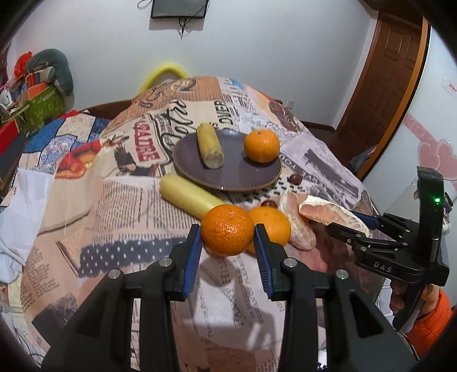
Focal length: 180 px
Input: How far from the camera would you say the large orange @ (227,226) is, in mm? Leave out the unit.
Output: 108
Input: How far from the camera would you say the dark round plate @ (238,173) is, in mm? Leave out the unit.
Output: 298
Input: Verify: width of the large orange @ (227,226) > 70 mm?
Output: no
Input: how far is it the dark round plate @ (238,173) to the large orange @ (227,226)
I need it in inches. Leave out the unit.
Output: 7.7
